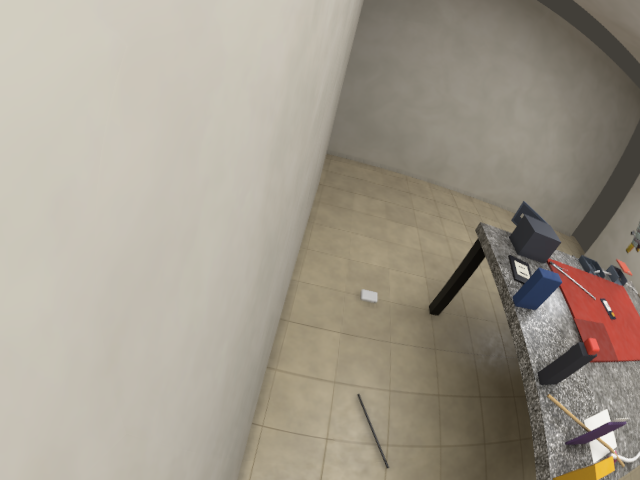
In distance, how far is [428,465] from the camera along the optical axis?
1023mm

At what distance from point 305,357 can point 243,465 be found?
63.7cm

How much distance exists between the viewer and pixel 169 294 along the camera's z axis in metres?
0.153

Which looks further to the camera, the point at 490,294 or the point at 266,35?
the point at 490,294

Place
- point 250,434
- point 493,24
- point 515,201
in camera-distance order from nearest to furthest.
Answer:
point 250,434, point 493,24, point 515,201

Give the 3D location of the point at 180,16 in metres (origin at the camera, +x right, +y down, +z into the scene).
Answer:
(-0.057, -0.092, 0.083)

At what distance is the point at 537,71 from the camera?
207.6cm

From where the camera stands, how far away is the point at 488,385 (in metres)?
1.398

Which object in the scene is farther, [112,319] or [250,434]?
[250,434]

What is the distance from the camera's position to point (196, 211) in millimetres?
168

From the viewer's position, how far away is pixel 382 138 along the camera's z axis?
9.776 ft

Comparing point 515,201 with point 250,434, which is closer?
point 250,434

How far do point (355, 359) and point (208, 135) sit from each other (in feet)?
4.858

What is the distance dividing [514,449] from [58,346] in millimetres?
1974

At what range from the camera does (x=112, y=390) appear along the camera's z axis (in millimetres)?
97

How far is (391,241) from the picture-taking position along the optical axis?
2.238 m

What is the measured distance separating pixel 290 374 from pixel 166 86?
4.639 feet

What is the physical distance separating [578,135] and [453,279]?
9.751 feet

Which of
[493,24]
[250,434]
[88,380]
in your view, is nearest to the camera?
[88,380]

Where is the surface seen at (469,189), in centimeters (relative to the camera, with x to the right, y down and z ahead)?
(185.3, -62.6, 318.6)

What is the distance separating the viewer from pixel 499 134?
104.78 inches

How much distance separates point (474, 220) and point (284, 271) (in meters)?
2.554

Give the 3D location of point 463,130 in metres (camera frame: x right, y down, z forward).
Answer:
(1.585, -1.210, 2.736)
